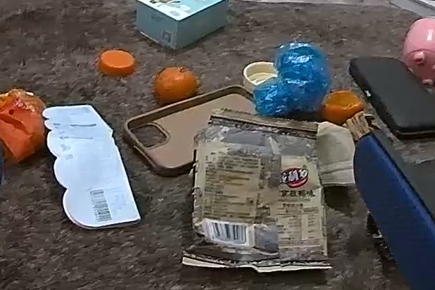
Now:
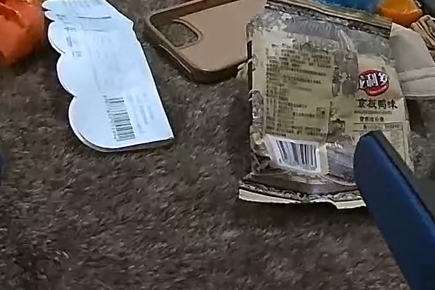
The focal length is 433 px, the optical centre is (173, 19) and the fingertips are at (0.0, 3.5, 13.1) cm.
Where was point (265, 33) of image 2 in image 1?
[207, 143]
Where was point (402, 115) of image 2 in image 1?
[319, 202]
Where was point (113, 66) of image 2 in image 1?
[95, 166]
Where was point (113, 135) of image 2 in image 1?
[95, 217]
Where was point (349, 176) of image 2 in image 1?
[270, 248]
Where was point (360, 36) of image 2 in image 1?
[288, 140]
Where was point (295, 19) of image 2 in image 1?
[232, 131]
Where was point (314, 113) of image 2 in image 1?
[244, 202]
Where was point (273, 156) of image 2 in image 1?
[208, 234]
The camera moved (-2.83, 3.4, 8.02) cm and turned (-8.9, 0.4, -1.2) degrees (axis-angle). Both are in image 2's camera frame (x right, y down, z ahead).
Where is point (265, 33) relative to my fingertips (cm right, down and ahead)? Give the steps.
Same point in image 1: (207, 143)
Lens distortion: small
Corrected for the turn = (207, 143) rotated by (8.9, -0.4, 1.2) degrees = (201, 73)
Shift in x = 201 - 265 = -64 px
Pixels from centre = 201 - 173 = 28 px
Depth = (focal length × move right - pixels from centre × move ahead) / shift = (433 × (-2.83) - 28 × 8.02) / (-64) = (-1225.39 - 224.56) / (-64) = -1449.95 / (-64) = 22.7 cm
Right of the camera = (x - centre x) × depth / focal length = (265 - 173) × 22.7 / 433 = 4.8 cm
Down from the camera = (y - centre y) × depth / focal length = (33 - 19) × 22.7 / 433 = 0.7 cm
Offset = (right, down, depth) - fingertips = (4.8, 0.7, 22.7) - (0.0, 3.5, 13.1) = (4.8, -2.8, 9.6) cm
Between the fingers? no
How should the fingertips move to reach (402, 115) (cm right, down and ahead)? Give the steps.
Same point in image 1: (319, 202)
Lens distortion: too large to triangulate
Estimated depth ≈ 21.1 cm
Right of the camera ≈ 12.7 cm
Down from the camera ≈ 5.4 cm
Offset = (right, down, depth) - fingertips = (12.7, 5.4, 21.1) - (0.0, 3.5, 13.1) = (12.7, 1.9, 8.0) cm
Between the fingers? no
